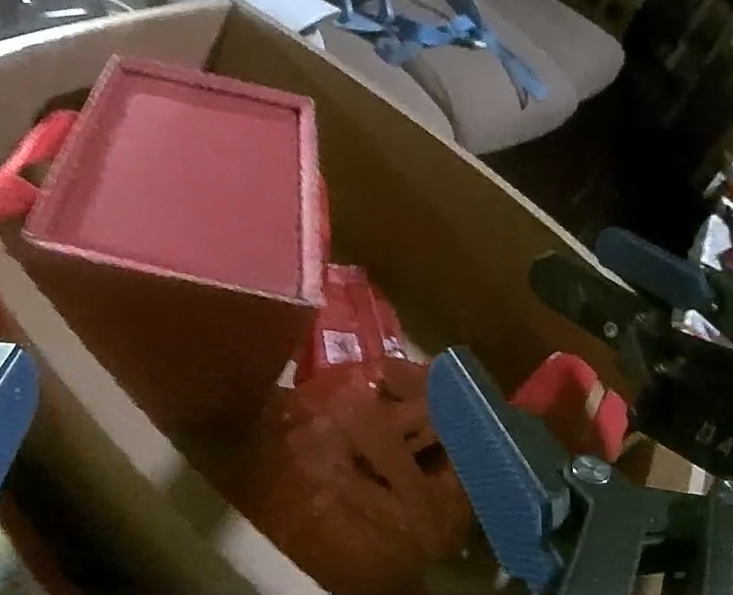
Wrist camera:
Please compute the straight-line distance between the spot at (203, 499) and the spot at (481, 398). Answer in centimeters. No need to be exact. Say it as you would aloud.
Eight centimetres.

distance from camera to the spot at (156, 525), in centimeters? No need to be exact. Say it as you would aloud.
Fifteen centimetres.

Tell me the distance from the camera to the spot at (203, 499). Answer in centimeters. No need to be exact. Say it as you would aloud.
Fourteen centimetres.

